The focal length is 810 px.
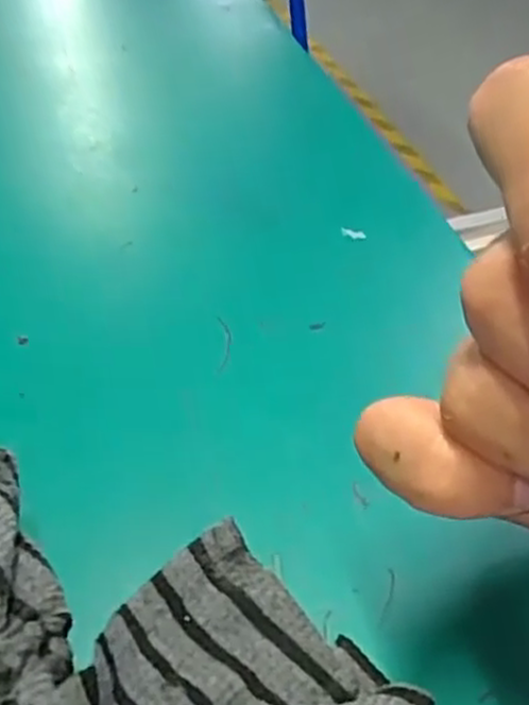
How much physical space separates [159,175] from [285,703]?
30.54 inches

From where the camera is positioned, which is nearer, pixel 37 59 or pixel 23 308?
pixel 37 59

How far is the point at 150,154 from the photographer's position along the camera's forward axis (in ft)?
2.82

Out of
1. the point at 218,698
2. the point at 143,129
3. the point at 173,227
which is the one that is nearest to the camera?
the point at 218,698

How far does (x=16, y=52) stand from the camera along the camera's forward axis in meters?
0.83

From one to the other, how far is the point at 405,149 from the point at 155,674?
2147 mm

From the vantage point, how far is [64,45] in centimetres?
87.1

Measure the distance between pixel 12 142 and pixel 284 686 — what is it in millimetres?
800

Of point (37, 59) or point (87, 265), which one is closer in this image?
point (37, 59)

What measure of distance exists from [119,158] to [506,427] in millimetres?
801

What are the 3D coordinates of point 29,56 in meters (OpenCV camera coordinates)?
(-0.244, -0.306, 0.842)

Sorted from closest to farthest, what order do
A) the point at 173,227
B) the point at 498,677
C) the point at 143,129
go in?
the point at 498,677 → the point at 143,129 → the point at 173,227

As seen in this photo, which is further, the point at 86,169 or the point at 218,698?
the point at 86,169

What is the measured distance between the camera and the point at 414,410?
5.92 inches

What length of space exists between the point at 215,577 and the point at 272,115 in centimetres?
65.3

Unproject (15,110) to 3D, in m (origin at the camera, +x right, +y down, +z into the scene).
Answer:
(-0.260, -0.252, 0.845)

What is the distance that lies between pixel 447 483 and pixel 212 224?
0.81 m

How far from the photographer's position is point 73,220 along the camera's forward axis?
89.9cm

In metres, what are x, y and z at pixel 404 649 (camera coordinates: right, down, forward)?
(0.031, 0.065, 0.176)

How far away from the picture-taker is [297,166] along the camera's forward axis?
788mm

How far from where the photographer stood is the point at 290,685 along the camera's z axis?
153mm

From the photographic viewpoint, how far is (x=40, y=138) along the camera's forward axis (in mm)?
863

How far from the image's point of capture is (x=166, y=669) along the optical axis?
0.14m
